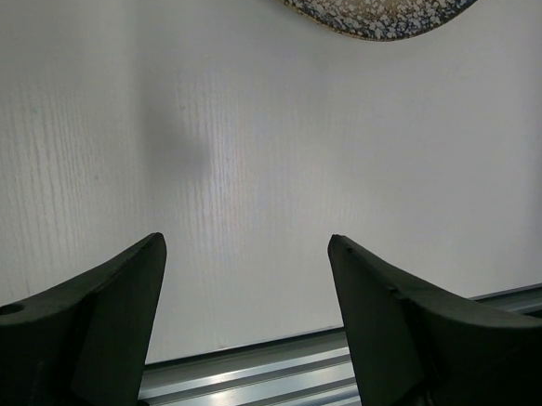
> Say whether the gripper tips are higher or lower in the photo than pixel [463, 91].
In the photo, the gripper tips appear lower than pixel [463, 91].
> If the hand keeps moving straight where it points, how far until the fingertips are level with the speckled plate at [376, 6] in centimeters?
That'd be 18.9 cm.
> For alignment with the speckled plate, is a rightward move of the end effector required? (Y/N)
Y
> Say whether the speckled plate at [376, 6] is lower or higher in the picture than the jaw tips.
The speckled plate at [376, 6] is higher in the picture.
